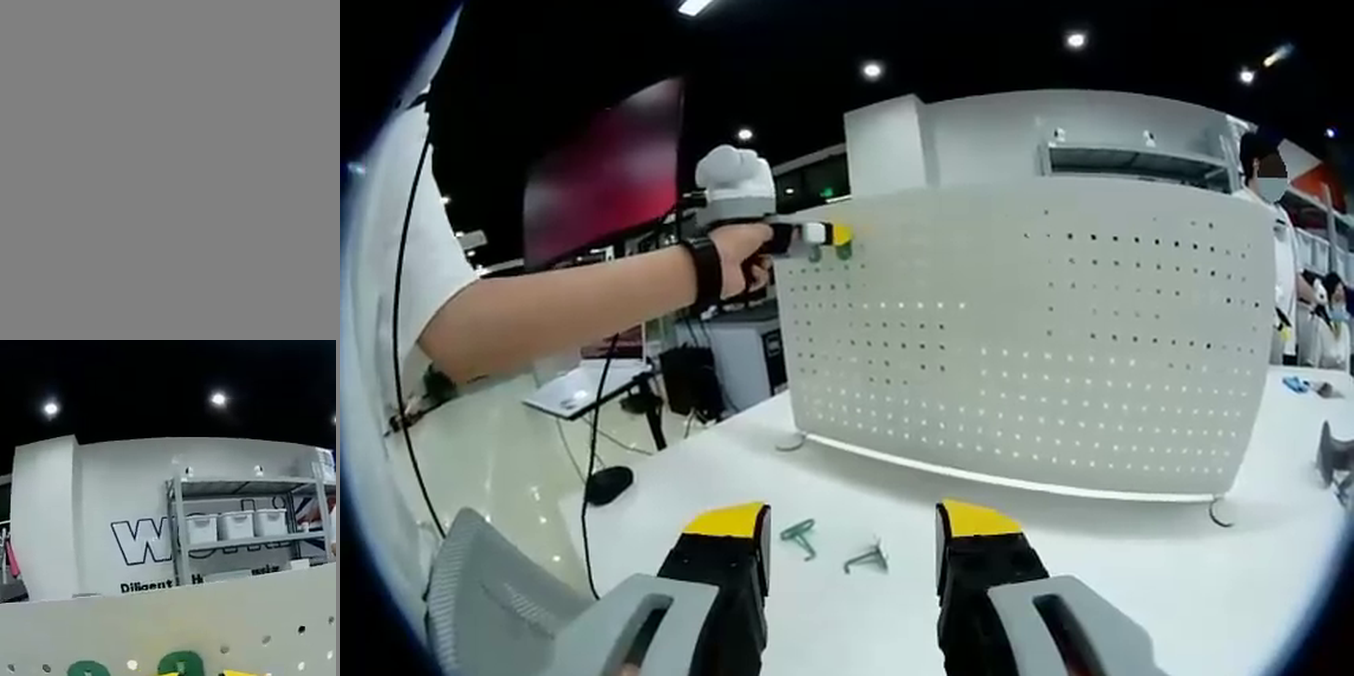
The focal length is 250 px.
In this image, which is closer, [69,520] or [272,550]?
[69,520]

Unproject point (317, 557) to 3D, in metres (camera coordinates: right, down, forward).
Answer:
(1.820, 0.539, 2.614)

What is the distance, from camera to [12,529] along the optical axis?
2167 millimetres

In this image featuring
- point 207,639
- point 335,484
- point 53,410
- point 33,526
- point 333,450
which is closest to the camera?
point 207,639

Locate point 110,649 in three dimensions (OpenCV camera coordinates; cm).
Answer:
(-3.2, 7.2, 11.4)

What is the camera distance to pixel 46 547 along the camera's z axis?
216.4 centimetres

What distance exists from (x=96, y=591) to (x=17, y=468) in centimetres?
158.5

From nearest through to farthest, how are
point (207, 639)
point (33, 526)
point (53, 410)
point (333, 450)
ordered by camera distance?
point (207, 639) < point (53, 410) < point (33, 526) < point (333, 450)

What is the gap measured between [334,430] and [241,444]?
1.63 metres

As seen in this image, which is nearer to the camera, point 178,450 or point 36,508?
point 36,508

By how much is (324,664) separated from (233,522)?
202.7 cm

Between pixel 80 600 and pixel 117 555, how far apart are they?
2463 millimetres

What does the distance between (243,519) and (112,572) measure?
4.539 ft

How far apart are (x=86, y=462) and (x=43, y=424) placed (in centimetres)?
74.2

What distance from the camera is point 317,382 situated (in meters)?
2.25

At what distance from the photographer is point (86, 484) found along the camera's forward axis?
265.2cm

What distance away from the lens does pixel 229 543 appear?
2053 millimetres

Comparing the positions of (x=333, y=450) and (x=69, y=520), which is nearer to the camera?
(x=69, y=520)

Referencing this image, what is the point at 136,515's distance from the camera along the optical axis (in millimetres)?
2618

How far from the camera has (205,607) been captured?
0.12 m

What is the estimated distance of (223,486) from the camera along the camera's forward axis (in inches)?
93.10

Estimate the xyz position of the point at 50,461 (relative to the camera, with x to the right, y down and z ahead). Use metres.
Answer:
(-1.225, -0.529, 2.389)

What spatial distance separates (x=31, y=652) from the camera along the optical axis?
10.8 centimetres
